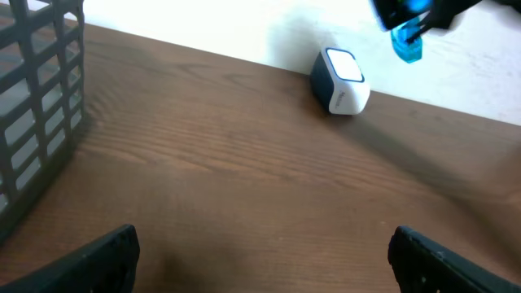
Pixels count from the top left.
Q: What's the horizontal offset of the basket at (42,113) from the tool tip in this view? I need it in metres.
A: 0.156m left, roughly.
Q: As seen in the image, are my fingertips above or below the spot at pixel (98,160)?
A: In the image, the fingertips are below the spot at pixel (98,160).
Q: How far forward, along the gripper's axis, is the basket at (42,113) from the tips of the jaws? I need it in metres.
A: About 0.106m.
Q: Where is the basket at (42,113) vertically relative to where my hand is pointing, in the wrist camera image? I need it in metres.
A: Roughly 0.012m up.
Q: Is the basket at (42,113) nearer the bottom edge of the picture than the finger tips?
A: No.
